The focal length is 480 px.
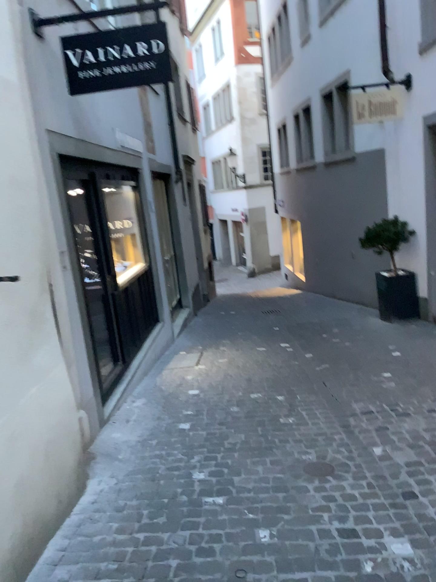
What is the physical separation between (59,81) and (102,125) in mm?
1183

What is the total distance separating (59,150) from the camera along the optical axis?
3600mm

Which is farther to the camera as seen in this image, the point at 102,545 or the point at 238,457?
the point at 238,457

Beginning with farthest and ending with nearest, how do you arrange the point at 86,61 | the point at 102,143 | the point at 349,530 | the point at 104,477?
the point at 102,143 > the point at 86,61 > the point at 104,477 > the point at 349,530

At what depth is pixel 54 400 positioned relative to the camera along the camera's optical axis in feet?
7.89

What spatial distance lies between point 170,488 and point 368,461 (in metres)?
1.17

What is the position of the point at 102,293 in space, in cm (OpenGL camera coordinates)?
(-107, -8, -450)

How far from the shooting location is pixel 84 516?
2.47 meters

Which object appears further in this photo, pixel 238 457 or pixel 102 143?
pixel 102 143

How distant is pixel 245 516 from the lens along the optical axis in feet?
7.74

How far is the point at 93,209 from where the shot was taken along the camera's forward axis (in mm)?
4410

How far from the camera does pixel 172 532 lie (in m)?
2.27

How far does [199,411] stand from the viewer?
3.96 m

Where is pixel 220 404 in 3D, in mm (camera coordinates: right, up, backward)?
(28, -1012, -4086)

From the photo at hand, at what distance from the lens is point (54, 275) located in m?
3.00

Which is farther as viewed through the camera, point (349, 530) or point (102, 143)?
point (102, 143)

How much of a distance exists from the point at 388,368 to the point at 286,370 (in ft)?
3.25

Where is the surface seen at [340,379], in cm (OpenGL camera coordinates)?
(115, -88, -450)

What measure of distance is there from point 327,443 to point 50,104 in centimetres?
300

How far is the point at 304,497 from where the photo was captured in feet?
8.19

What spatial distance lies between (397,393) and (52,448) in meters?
2.82

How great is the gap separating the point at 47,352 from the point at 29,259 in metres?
0.47

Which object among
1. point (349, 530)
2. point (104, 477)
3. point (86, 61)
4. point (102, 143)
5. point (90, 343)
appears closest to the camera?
point (349, 530)
